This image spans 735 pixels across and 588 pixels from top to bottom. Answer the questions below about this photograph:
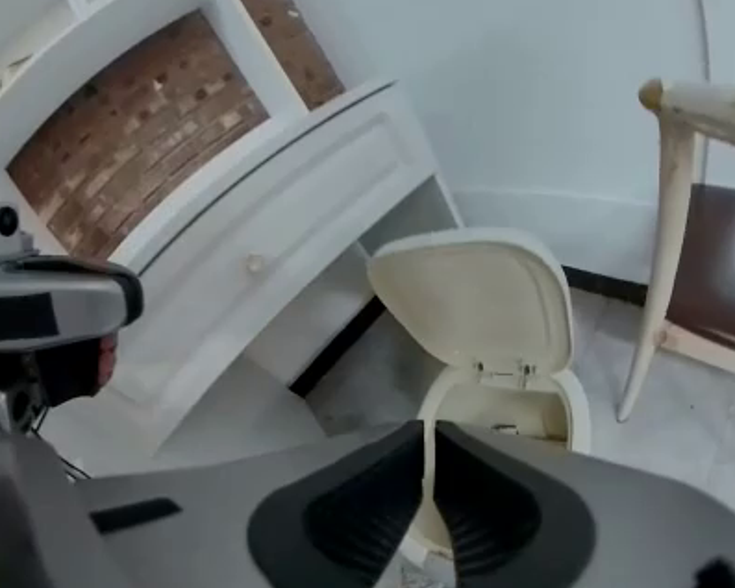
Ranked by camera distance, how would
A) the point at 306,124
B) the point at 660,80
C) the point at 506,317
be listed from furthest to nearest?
the point at 306,124 > the point at 506,317 > the point at 660,80

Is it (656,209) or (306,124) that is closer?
(306,124)

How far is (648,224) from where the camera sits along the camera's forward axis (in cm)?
41.7

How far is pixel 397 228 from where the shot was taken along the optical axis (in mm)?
605

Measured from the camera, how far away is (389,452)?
89 millimetres

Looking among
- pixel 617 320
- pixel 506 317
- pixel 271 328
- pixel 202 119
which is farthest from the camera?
pixel 271 328

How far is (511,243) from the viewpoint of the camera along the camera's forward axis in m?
0.160

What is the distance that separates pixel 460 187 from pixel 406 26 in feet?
1.685

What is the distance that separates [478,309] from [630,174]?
1.708 ft

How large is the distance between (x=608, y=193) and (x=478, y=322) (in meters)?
0.527

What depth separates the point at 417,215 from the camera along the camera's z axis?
1.732 feet

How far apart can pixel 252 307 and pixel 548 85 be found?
2.207 feet

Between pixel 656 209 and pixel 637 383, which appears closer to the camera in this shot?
pixel 637 383

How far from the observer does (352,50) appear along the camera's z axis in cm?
75.2

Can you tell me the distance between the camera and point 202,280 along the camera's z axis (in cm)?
30.5

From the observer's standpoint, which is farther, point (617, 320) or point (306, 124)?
point (617, 320)

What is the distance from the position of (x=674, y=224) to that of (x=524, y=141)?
0.533m

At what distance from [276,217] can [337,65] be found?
90.3 centimetres

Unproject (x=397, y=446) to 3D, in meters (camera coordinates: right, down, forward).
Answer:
(0.009, 0.055, 0.093)

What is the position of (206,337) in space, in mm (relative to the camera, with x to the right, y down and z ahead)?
(-192, 51, 322)

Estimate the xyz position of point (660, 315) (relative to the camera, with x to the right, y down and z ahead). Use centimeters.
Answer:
(33.5, 2.9, 21.6)

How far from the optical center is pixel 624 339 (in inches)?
21.55

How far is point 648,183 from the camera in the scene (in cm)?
36.6
